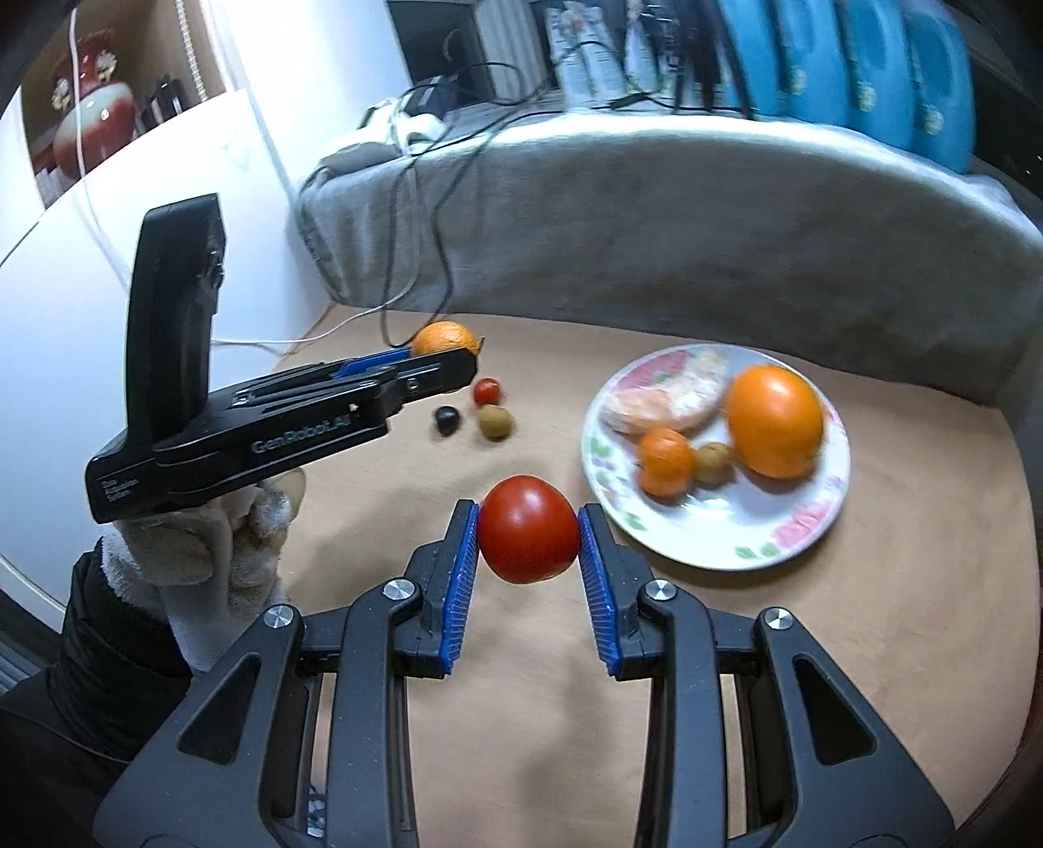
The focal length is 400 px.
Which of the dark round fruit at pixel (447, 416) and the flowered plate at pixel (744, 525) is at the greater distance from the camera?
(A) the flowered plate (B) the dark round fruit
B

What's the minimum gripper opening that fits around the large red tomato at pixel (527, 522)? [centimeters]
2.9 cm

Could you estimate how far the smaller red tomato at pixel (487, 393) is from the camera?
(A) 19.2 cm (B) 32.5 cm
B

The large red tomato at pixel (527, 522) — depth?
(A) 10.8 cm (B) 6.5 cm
A

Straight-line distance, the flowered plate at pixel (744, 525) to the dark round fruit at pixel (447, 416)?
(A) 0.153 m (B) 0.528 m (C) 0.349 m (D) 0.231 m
D

